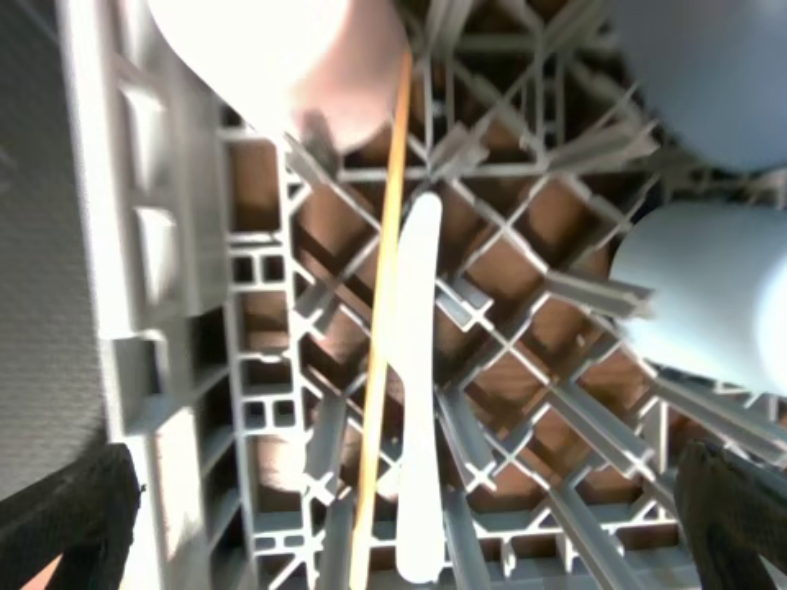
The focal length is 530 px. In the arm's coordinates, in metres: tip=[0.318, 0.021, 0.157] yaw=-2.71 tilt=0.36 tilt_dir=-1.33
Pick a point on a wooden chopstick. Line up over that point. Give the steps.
Wooden chopstick: pixel (399, 140)
Where the gripper would land: (387, 362)
Offset right in the picture ≈ 0.004 m
Offset up in the picture ≈ 0.086 m
Picture right, in the arm's axes = (cos(yaw), sin(yaw)) = (cos(-2.71), sin(-2.71)) = (-0.908, -0.418)
Picture up, in the arm's axes = (-sin(yaw), cos(yaw)) = (0.418, -0.908)
Move = offset right · picture right + offset up · picture up = 0.004 · (-0.908, -0.418) + 0.086 · (0.418, -0.908) = (0.032, -0.080) m
Goal = tip + move = (0.318, 0.021) + (0.032, -0.080) = (0.350, -0.059) m
Distance to move = √(0.032² + (-0.080)²) = 0.086 m
Lined up before moving (within 0.02 m)? 0.086 ≥ 0.02, so no
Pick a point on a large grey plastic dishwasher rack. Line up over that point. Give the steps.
Large grey plastic dishwasher rack: pixel (179, 267)
Where the gripper would land: (387, 362)
Offset right in the picture ≈ -0.075 m
Offset up in the picture ≈ 0.037 m
Picture right, in the arm's axes = (cos(yaw), sin(yaw)) = (cos(-2.71), sin(-2.71)) = (-0.908, -0.418)
Picture up, in the arm's axes = (-sin(yaw), cos(yaw)) = (0.418, -0.908)
Move = offset right · picture right + offset up · picture up = -0.075 · (-0.908, -0.418) + 0.037 · (0.418, -0.908) = (0.084, -0.002) m
Goal = tip + move = (0.318, 0.021) + (0.084, -0.002) = (0.402, 0.019) m
Distance to move = √(0.084² + (-0.002)²) = 0.084 m
Lined up before moving (within 0.02 m)? 0.084 ≥ 0.02, so no
